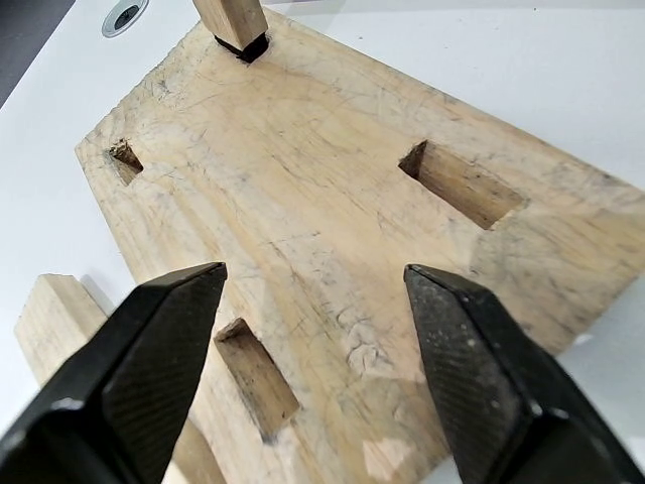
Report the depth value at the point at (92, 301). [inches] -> ~6.4in
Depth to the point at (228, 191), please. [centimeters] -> ~13.3cm
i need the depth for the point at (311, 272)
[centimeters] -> ~11.1cm
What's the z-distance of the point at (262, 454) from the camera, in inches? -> ~3.8in
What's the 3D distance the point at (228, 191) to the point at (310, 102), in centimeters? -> ~5.4cm
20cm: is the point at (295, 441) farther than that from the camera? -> no
